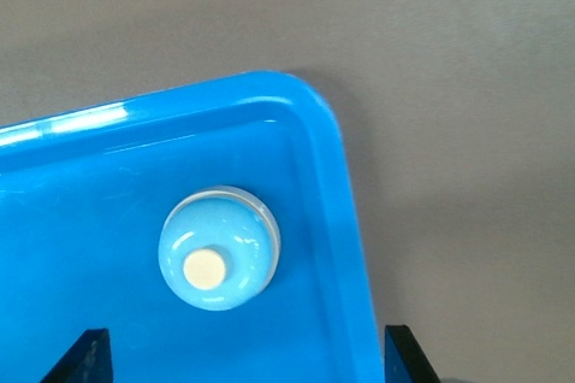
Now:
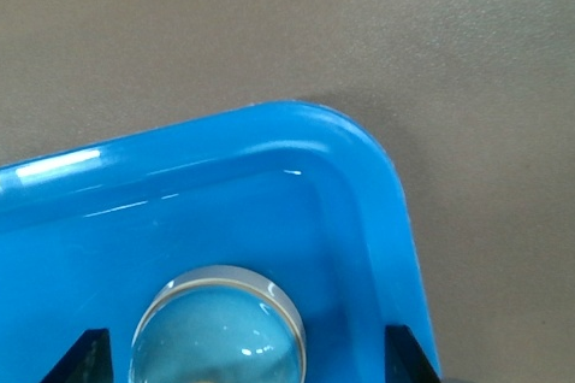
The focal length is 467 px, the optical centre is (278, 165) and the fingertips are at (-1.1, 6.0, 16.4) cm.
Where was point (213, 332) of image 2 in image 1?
[216, 222]
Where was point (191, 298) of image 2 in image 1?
[203, 201]
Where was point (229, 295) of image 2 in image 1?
[228, 202]
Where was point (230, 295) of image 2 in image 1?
[229, 202]
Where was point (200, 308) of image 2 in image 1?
[208, 208]
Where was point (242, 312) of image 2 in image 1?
[237, 214]
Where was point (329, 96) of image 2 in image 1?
[300, 70]
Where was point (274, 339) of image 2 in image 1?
[257, 235]
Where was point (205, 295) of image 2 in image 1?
[212, 200]
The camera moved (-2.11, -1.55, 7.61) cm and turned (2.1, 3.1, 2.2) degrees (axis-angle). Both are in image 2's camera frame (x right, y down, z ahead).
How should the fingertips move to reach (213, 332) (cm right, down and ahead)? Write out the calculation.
In image 1: (216, 222)
Lens distortion: small
Without the rotation = (216, 222) rotated by (-2.1, -3.1, -2.2) degrees = (192, 243)
Disparity in y = 243 - 332 = -89 px
Pixels from centre = 243 - 165 = 78 px
Depth = (focal length * move down - pixels from centre * move ahead) / disparity = (467 * (-1.55) - 78 * 7.61) / (-89) = (-723.85 - 593.58) / (-89) = -1317.43 / (-89) = 14.8 cm
Right of the camera = (x - centre x) * depth / focal length = (213 - 278) * 14.8 / 467 = -2.1 cm
Down from the camera = (y - centre y) * depth / focal length = (332 - 165) * 14.8 / 467 = 5.3 cm
Offset = (right, down, depth) - fingertips = (-2.1, 5.3, 14.8) - (-1.1, 6.0, 16.4) = (-1.0, -0.7, -1.6) cm
Would closing now pinch that exact spot? yes
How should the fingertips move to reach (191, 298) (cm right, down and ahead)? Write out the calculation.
In image 1: (203, 201)
Lens distortion: small
Without the rotation = (203, 201) rotated by (-2.1, -3.1, -2.2) degrees = (178, 222)
Disparity in y = 222 - 298 = -76 px
Pixels from centre = 222 - 165 = 57 px
Depth = (focal length * move down - pixels from centre * move ahead) / disparity = (467 * (-1.55) - 57 * 7.61) / (-76) = (-723.85 - 433.77) / (-76) = -1157.62 / (-76) = 15.2 cm
Right of the camera = (x - centre x) * depth / focal length = (191 - 278) * 15.2 / 467 = -2.8 cm
Down from the camera = (y - centre y) * depth / focal length = (298 - 165) * 15.2 / 467 = 4.3 cm
Offset = (right, down, depth) - fingertips = (-2.8, 4.3, 15.2) - (-1.1, 6.0, 16.4) = (-1.7, -1.7, -1.2) cm
Would closing now pinch that exact spot? maybe
